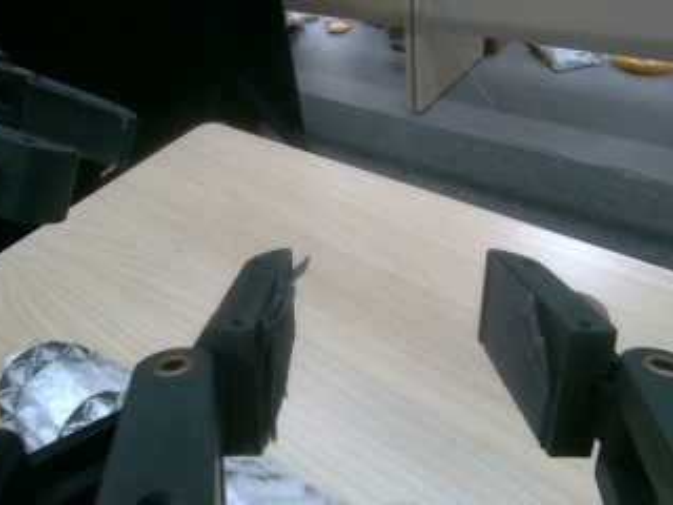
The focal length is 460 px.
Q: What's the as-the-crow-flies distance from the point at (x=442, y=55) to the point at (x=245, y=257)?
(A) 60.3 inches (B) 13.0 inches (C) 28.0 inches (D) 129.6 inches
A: A
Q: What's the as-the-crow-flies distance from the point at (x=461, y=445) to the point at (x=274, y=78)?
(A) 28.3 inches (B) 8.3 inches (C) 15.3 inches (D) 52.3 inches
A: D
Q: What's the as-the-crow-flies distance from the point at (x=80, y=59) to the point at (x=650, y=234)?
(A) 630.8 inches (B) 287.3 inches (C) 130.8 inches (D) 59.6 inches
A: D
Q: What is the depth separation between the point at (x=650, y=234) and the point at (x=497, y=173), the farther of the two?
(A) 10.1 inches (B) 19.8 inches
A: A
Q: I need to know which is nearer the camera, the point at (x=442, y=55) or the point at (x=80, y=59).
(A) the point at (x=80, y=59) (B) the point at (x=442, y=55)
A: A
